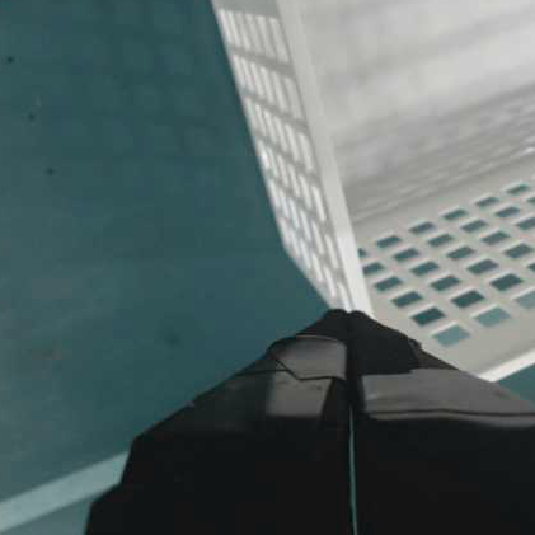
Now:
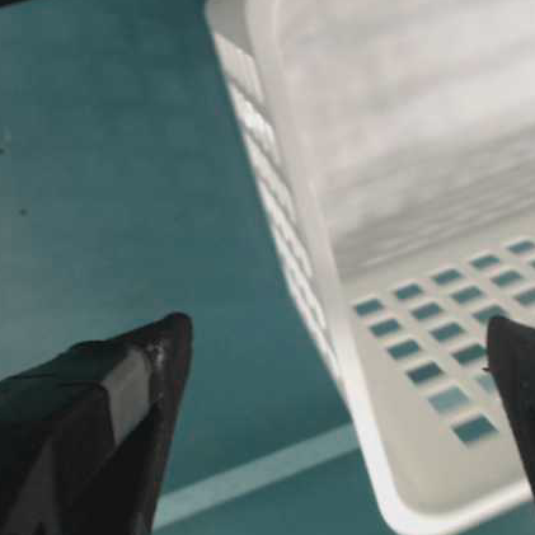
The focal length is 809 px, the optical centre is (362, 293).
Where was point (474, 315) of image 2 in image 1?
[448, 255]
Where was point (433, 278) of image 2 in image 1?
[411, 230]
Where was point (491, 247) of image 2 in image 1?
[460, 203]
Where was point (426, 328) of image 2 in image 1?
[406, 267]
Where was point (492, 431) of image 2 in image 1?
[467, 338]
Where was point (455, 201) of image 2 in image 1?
[428, 164]
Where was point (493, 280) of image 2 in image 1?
[463, 228]
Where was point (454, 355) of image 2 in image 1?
[432, 285]
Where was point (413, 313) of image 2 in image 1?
[394, 257]
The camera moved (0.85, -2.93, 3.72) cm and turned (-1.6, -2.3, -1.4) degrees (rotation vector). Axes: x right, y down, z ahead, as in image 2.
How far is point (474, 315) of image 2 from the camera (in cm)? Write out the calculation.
Same point in image 1: (448, 255)
Lens distortion: small
Corrected for the turn = (448, 255) rotated by (1.6, 2.3, 1.4) degrees = (482, 235)
Parallax in y = 235 - 315 = -80 px
Pixels from centre = 235 - 293 = -58 px
Depth = (focal length × move down - pixels from centre × move ahead) / parallax = (809 × (-2.93) - (-58) × 3.72) / (-80) = (-2370.37 - (-215.76)) / (-80) = -2154.61 / (-80) = 26.9 cm
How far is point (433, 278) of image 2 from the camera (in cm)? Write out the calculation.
Same point in image 1: (411, 230)
Lens distortion: small
Corrected for the turn = (411, 230) rotated by (1.6, 2.3, 1.4) degrees = (446, 209)
Parallax in y = 209 - 278 = -69 px
Pixels from centre = 209 - 293 = -84 px
Depth = (focal length × move down - pixels from centre × move ahead) / parallax = (809 × (-2.93) - (-84) × 3.72) / (-69) = (-2370.37 - (-312.48)) / (-69) = -2057.89 / (-69) = 29.8 cm
